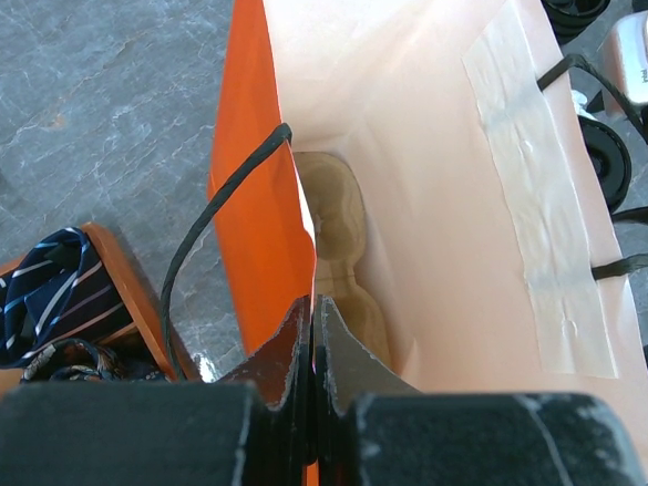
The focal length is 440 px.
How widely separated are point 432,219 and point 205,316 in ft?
0.700

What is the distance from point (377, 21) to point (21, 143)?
33.5cm

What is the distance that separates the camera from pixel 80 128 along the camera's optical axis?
15.56 inches

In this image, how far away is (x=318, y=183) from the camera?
13.88 inches

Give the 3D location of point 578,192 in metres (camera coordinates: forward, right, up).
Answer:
(0.200, 0.117, 0.023)

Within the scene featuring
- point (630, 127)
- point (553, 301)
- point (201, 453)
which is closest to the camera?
point (201, 453)

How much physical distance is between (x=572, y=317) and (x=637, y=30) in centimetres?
12.9

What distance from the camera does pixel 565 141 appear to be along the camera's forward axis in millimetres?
204

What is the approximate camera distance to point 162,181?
397 mm

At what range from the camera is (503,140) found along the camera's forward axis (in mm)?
228

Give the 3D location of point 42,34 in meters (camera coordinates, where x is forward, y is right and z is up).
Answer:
(0.407, -0.266, 0.197)

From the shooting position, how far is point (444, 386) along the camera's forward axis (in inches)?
11.57

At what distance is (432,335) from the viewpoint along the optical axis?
0.990 ft

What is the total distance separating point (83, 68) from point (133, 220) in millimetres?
157

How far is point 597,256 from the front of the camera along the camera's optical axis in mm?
195

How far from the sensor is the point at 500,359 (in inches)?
9.75

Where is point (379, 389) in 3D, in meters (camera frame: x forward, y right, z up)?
(0.078, 0.010, -0.026)

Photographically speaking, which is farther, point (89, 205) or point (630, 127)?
point (630, 127)

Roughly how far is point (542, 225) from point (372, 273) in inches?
6.10

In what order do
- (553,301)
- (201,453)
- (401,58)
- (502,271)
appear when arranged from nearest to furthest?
(201,453), (553,301), (502,271), (401,58)

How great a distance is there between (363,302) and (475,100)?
17.2cm

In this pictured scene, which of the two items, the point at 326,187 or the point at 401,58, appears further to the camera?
the point at 326,187

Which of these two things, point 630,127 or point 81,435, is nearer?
point 81,435
